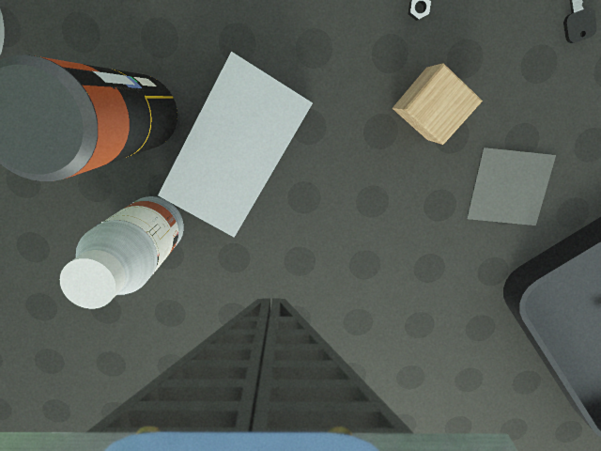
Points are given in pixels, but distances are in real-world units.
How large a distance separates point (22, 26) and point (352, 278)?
1.004 ft

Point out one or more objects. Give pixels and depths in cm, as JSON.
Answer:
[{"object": "block", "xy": [234, 145], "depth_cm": 27.2}, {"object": "can", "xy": [77, 116], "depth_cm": 17.0}, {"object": "tile", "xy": [510, 186], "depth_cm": 31.7}, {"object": "nut", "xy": [414, 13], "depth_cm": 27.5}, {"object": "bottle", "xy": [122, 252], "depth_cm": 23.5}, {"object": "key", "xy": [579, 23], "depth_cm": 28.1}]

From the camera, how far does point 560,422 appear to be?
38.9 cm

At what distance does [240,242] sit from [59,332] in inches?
7.14

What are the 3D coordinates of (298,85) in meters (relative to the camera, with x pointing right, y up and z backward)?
(-0.002, 0.102, -0.294)

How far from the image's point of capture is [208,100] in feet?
0.862

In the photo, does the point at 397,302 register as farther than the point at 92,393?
No

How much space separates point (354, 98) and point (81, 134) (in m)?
0.191

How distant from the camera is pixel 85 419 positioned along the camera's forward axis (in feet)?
1.248

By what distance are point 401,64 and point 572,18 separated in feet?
0.393

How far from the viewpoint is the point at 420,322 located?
1.162 ft

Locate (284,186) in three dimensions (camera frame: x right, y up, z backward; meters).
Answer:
(-0.013, 0.031, -0.316)

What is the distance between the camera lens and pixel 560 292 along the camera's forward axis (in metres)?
0.344

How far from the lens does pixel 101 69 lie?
0.693ft

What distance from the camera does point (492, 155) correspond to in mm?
309

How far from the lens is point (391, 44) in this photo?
28.7 centimetres

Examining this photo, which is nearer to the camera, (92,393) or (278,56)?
(278,56)

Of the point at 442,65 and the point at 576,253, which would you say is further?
the point at 576,253
